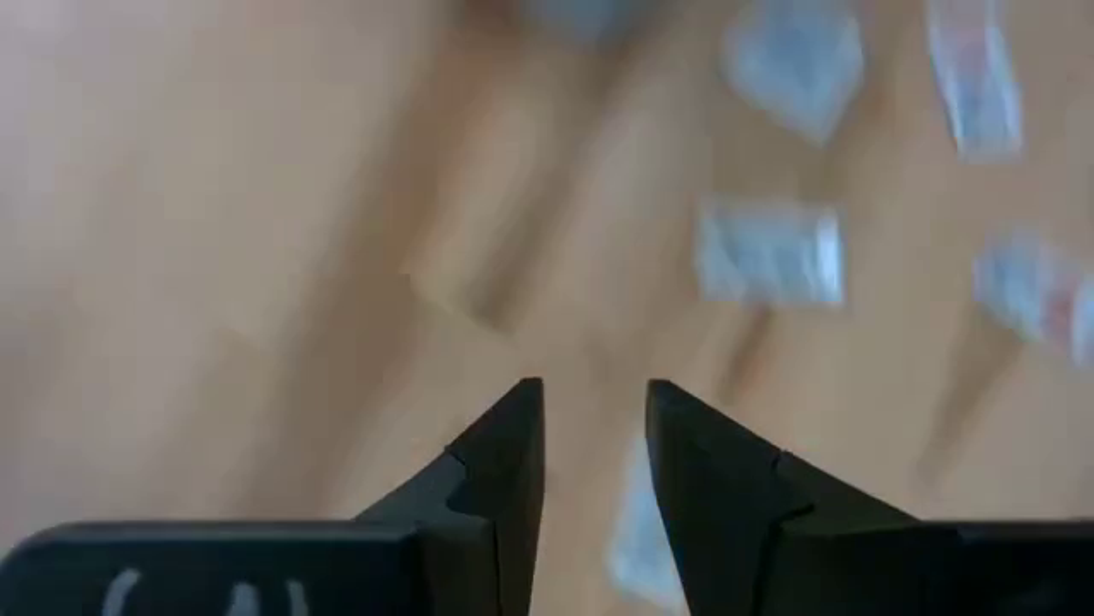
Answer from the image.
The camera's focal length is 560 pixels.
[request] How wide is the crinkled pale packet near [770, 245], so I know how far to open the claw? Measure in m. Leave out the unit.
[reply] 0.042
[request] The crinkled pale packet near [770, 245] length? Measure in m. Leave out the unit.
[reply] 0.064
